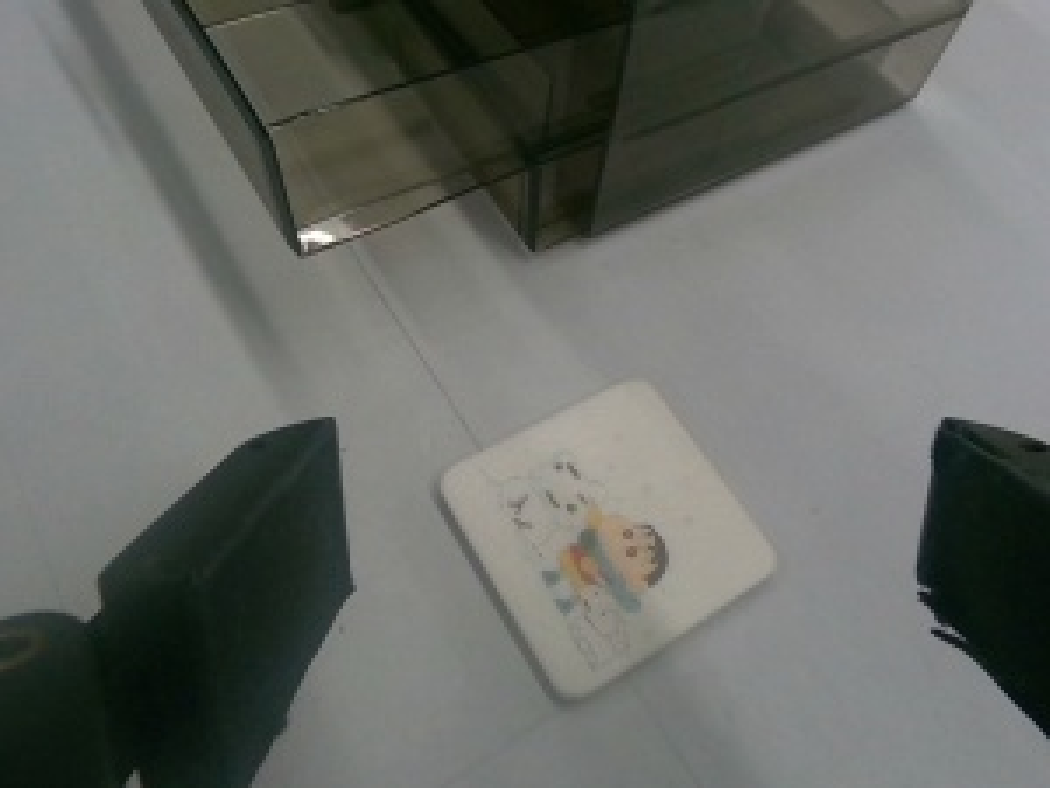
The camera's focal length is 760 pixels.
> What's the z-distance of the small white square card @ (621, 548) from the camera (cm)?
16.8 centimeters
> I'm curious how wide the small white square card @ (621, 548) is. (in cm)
5.7 centimeters
